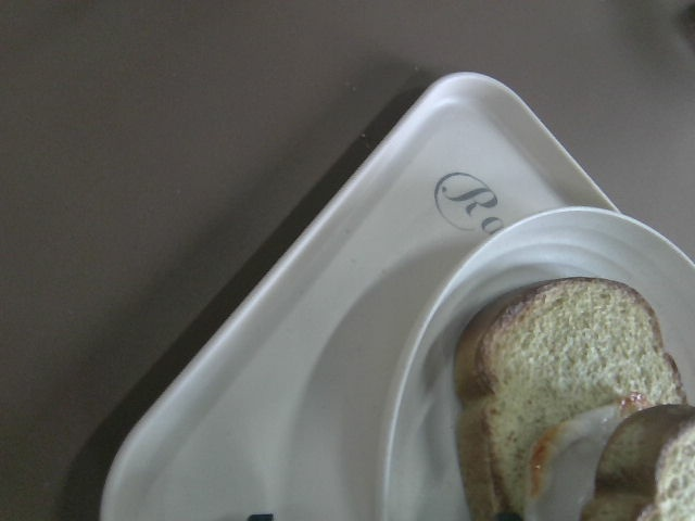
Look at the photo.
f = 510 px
<question>Where along the depth axis is the surface at (480, 49), counting from the camera?</question>
<answer>Close to 23.1 cm.</answer>
<question>Distance, the sandwich seen at (566, 368) to the surface at (154, 47)?</question>
<answer>That's roughly 18.5 cm.</answer>
<question>camera distance: the sandwich seen at (566, 368) less than the surface at (274, 325)? True or false?</question>
<answer>False.</answer>
<question>I need to know which is nearer the camera, the surface at (154, 47) or the surface at (460, 242).</question>
<answer>The surface at (154, 47), by the look of it.</answer>
<question>Need depth of the surface at (262, 361) from the camera.</question>
<answer>I'd estimate 16.0 cm.</answer>
